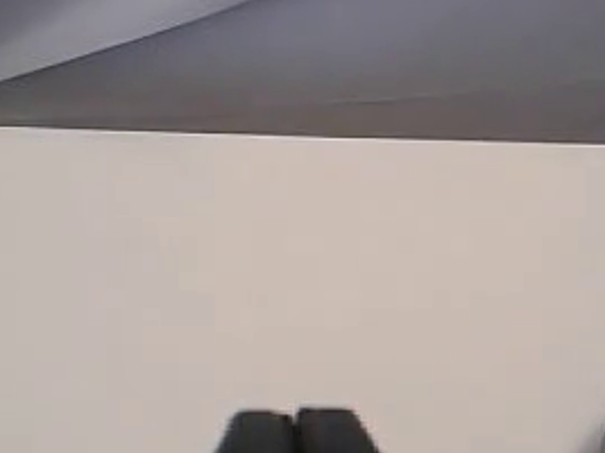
Q1. Checking: how far is pixel column 581, row 57 from my camera right now, in millimeters?
A1. 1111 mm

Q2. How much distance separates the camera from pixel column 531, row 413, in millimeters?
A2. 447 mm

Q3. Depth-wise, which is further back, pixel column 218, row 207 or pixel column 109, row 320?
A3. pixel column 218, row 207

Q4. For this image, determine the depth of pixel column 329, row 263. (Unit: millimeters)
A4. 546 mm

Q5. farther from camera: pixel column 157, row 87 or pixel column 5, row 198?
A5. pixel column 157, row 87

Q6. how far apart pixel column 531, row 413 and pixel column 109, row 320
(Unit: millimeters)
A6. 188 mm

